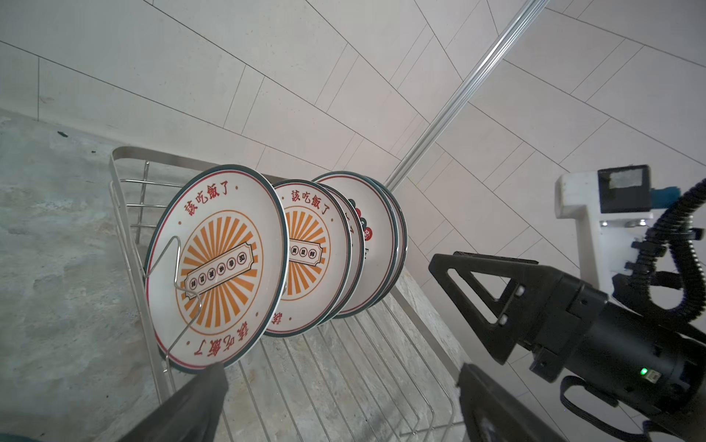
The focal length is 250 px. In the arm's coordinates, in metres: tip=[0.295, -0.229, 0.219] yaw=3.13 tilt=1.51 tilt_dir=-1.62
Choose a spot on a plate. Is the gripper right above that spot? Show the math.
Plate: pixel (320, 235)
Where the gripper would land: below the image
Error right in the image: about 0.016 m
Error up in the image: about 0.202 m
Image right, in the arm's axes = (cos(yaw), sin(yaw)) = (cos(3.13), sin(3.13)) = (-1.000, 0.012)
Image up, in the arm's axes = (-sin(yaw), cos(yaw)) = (-0.012, -1.000)
Move = error right * image right + error up * image up = 0.016 * (-1.000, 0.012) + 0.202 * (-0.012, -1.000) = (-0.018, -0.202) m
New position = tip + move = (0.295, -0.229) + (-0.018, -0.202) = (0.277, -0.431) m
Distance to move = sqrt((-0.018)^2 + (-0.202)^2) = 0.203 m
Lined up (within 0.02 m)? 0.203 >= 0.02, so no
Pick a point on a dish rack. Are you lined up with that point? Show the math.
Dish rack: pixel (356, 381)
Where the gripper would land: below the image
Error right in the image: about 0.170 m
Error up in the image: about 0.155 m
Image right, in the arm's axes = (cos(yaw), sin(yaw)) = (cos(3.13), sin(3.13)) = (-1.000, 0.012)
Image up, in the arm's axes = (-sin(yaw), cos(yaw)) = (-0.012, -1.000)
Move = error right * image right + error up * image up = 0.170 * (-1.000, 0.012) + 0.155 * (-0.012, -1.000) = (-0.172, -0.153) m
New position = tip + move = (0.295, -0.229) + (-0.172, -0.153) = (0.123, -0.382) m
Distance to move = sqrt((-0.172)^2 + (-0.153)^2) = 0.230 m
Lined up (within 0.02 m)? 0.230 >= 0.02, so no
